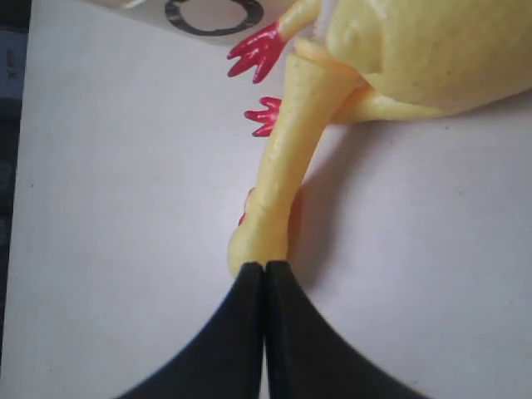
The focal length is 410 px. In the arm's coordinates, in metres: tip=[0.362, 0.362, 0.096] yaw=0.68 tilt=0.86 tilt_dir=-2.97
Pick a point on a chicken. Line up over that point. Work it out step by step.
Chicken: pixel (405, 60)
Where the gripper would land: (428, 254)
Gap right in the image ≈ 0.020 m (as if seen from straight overhead; perspective puts the point's pixel left of the landing spot)
Gap up in the image ≈ 0.075 m
Image right, in the arm's axes = (cos(yaw), sin(yaw)) = (cos(0.68), sin(0.68)) = (0.778, 0.629)
Image up, in the arm's axes = (-sin(yaw), cos(yaw)) = (-0.629, 0.778)
Move = gap right × image right + gap up × image up = 0.020 × (0.778, 0.629) + 0.075 × (-0.629, 0.778) = (-0.032, 0.071) m
Target = tip + move = (0.362, 0.362) + (-0.032, 0.071) = (0.330, 0.433) m
Length of the move = √((-0.032)² + 0.071²) = 0.078 m
Lined up before moving (within 0.02 m)? 0.078 ≥ 0.02, so no
